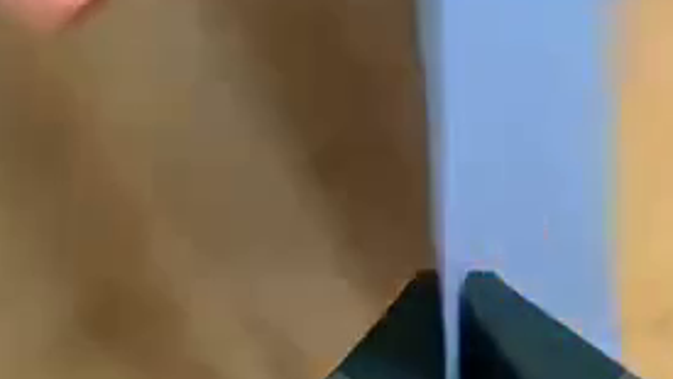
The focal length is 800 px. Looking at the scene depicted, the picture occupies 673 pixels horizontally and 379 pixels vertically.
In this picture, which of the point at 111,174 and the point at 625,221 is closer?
the point at 111,174

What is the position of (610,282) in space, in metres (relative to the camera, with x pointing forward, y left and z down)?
(0.318, -0.112, 0.038)

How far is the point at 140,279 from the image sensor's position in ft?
0.870

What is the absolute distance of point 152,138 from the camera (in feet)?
0.857

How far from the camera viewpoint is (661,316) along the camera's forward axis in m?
0.328

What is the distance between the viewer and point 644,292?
324mm

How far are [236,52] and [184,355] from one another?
0.338 ft

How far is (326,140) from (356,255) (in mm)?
43

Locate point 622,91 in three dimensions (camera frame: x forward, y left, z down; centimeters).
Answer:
(31.1, -11.5, -3.9)

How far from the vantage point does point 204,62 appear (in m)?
0.263

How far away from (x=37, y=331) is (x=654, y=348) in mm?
240

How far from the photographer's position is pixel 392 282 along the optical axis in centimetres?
29.1

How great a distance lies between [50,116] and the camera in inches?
9.91

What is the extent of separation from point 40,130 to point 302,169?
3.32 inches

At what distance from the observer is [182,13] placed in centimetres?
25.9

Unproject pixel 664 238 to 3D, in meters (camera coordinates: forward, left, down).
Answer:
(0.325, -0.137, 0.020)

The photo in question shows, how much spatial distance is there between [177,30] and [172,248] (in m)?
0.071

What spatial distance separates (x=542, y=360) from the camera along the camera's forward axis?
7.6 centimetres

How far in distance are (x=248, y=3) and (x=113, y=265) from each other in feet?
0.316
